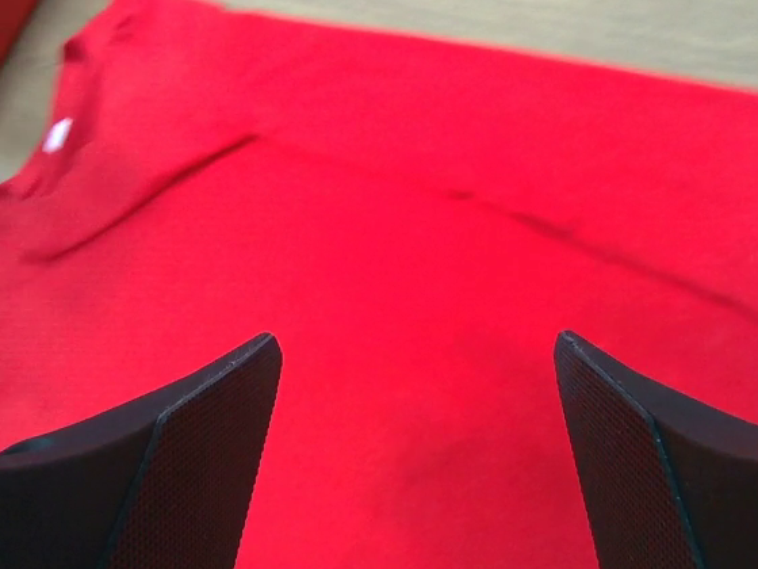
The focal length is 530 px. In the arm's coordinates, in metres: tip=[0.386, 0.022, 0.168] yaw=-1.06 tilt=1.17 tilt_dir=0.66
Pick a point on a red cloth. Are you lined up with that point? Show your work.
Red cloth: pixel (412, 206)
Spot straight below the gripper: (514, 380)
Error right in the image: about -0.059 m
Error up in the image: about 0.108 m
Image right, in the arm's axes = (cos(yaw), sin(yaw)) = (cos(-1.06), sin(-1.06)) = (0.489, -0.872)
Image up, in the arm's axes = (-sin(yaw), cos(yaw)) = (0.872, 0.489)
Move = error right * image right + error up * image up = -0.059 * (0.489, -0.872) + 0.108 * (0.872, 0.489) = (0.065, 0.104) m
New position = tip + move = (0.386, 0.022) + (0.065, 0.104) = (0.451, 0.126) m
Distance to move = sqrt(0.065^2 + 0.104^2) = 0.123 m
Lined up (within 0.02 m)? 0.123 >= 0.02, so no
